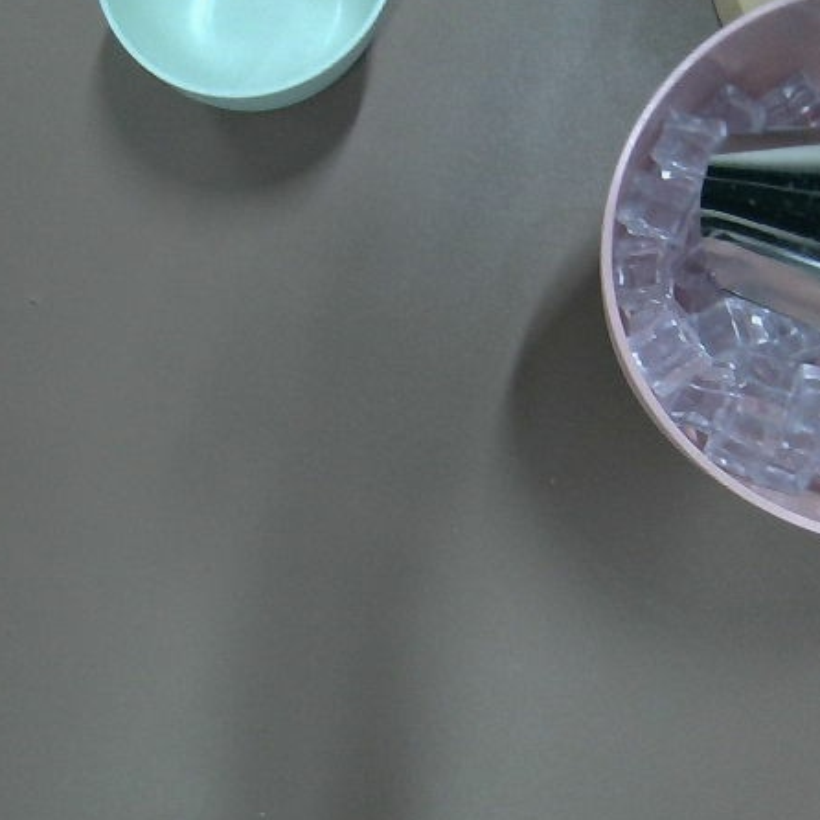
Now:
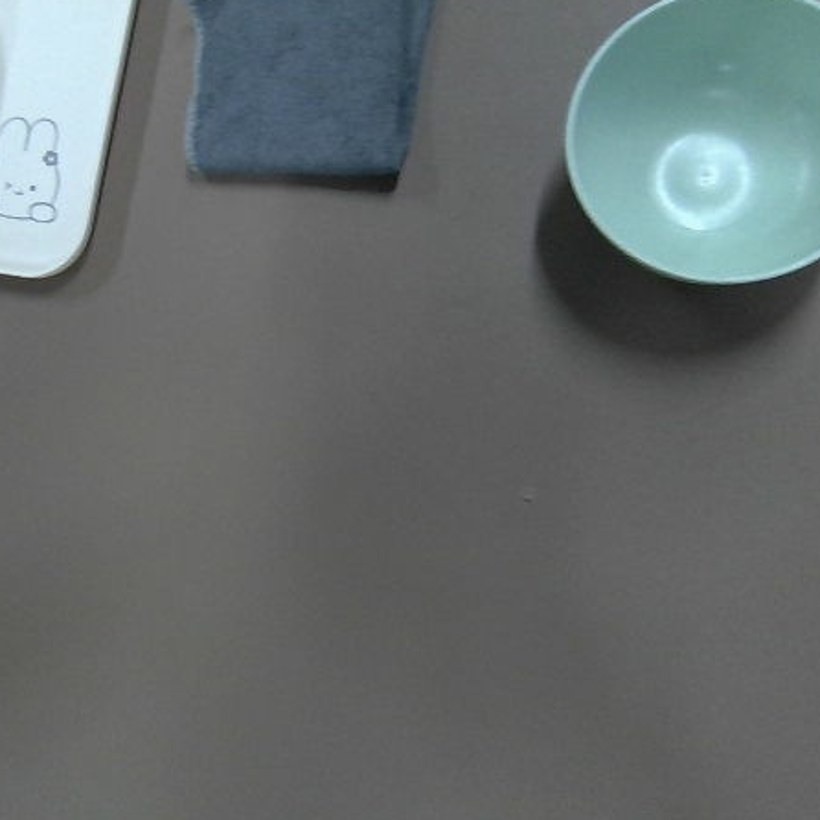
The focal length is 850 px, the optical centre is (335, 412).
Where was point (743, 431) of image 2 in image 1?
[248, 273]
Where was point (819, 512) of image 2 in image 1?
[296, 361]
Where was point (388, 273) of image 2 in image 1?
out of view
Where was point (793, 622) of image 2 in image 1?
[249, 462]
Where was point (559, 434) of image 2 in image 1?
[80, 246]
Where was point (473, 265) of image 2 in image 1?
[37, 61]
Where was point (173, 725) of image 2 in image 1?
out of view
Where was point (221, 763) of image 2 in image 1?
out of view
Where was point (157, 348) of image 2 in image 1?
out of view
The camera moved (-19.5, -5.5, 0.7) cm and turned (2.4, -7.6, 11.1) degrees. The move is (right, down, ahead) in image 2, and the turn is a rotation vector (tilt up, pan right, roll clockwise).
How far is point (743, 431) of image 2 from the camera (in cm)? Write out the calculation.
Same point in image 1: (248, 273)
Lens distortion: small
With the camera's turn undone = (248, 273) rotated by (-2.4, 7.6, -11.1) degrees = (339, 318)
Parallax in x = 339 − 743 = -404 px
Pixels from centre = 339 − 335 = 4 px
Depth = (focal length × move right − pixels from centre × move ahead) ÷ parallax = (850 × (-19.5) − 4 × 0.7) ÷ (-404) = (-16575 − 2.8) ÷ (-404) = -16577.8 ÷ (-404) = 41.0 cm
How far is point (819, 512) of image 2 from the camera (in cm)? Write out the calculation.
Same point in image 1: (296, 361)
Lens distortion: small
With the camera's turn undone = (296, 361) rotated by (-2.4, 7.6, -11.1) degrees = (403, 394)
Parallax in x = 403 − 819 = -416 px
Pixels from centre = 403 − 335 = 68 px
Depth = (focal length × move right − pixels from centre × move ahead) ÷ parallax = (850 × (-19.5) − 68 × 0.7) ÷ (-416) = (-16575 − 47.6) ÷ (-416) = -16622.6 ÷ (-416) = 40.0 cm
